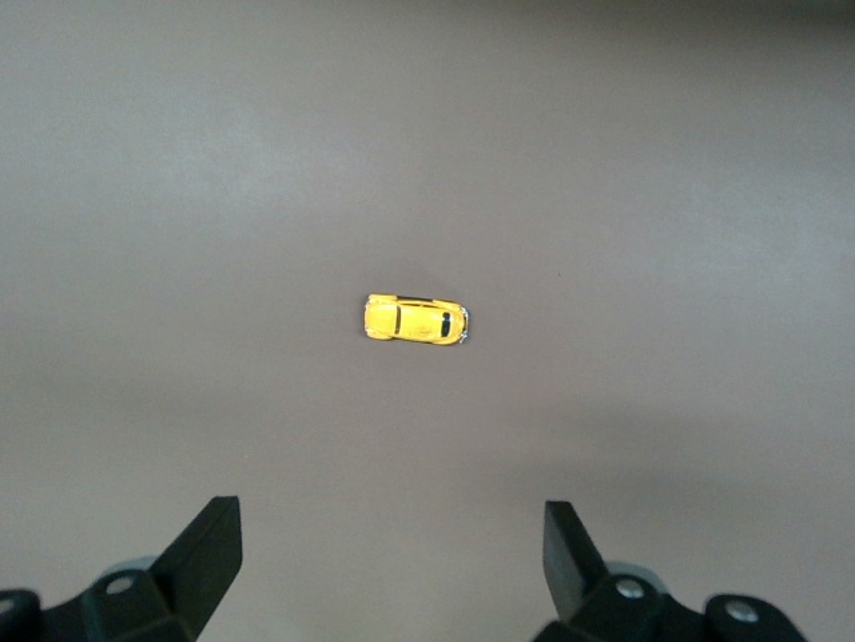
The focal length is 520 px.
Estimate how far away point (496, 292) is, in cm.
56.1
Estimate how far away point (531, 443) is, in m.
0.580
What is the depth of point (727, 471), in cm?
57.7
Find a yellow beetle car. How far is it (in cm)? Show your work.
Position in the image: (437, 321)
Edge pixels: (365, 315), (468, 324)
Apparent size = sqrt((468 - 365)**2 + (324 - 315)**2) = 103 px
Real size ~ 10.7 cm
Distance from the camera = focal length * real size / apparent size = 520 * 10.7 / 103 = 54.0 cm
